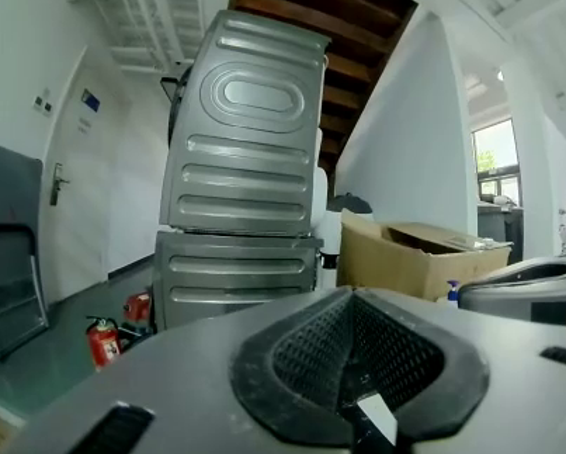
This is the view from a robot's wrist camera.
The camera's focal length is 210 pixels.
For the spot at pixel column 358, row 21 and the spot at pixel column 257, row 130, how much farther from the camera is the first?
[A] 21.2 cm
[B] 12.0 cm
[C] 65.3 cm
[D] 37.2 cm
D
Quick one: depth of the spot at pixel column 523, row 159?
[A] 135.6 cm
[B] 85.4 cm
B
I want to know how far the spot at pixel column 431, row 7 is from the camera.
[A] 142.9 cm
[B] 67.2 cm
B
